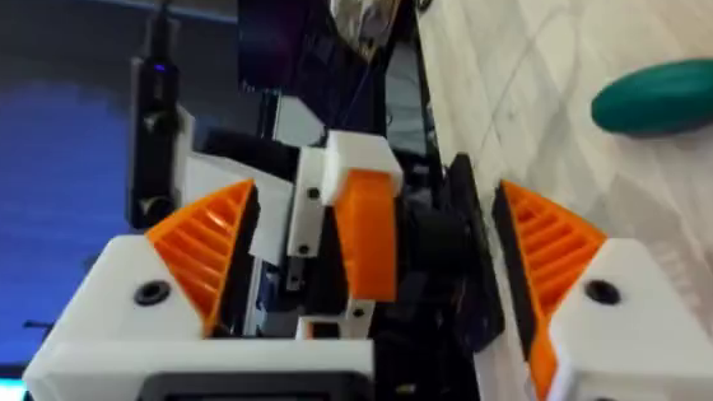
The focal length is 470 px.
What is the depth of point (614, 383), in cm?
11.8
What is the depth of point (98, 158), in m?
2.478
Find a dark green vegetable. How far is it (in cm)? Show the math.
Location: (674, 94)
Edges: (670, 63), (681, 131)
Size in the image = sqrt((681 - 670)^2 + (131 - 63)^2) = 69 px
True size: about 3.5 cm
Distance from the camera = focal length * true size / size in the image = 470 * 3.5 / 69 = 23.8 cm
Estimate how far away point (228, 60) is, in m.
3.020
